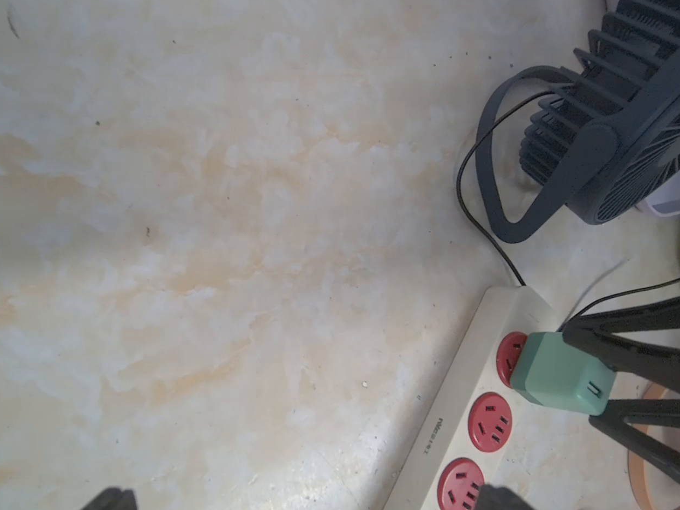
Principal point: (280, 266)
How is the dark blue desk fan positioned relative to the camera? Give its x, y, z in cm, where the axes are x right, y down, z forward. (18.3, -8.0, 18.0)
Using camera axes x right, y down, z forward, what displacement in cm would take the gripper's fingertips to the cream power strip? (8.9, 5.0, 13.8)
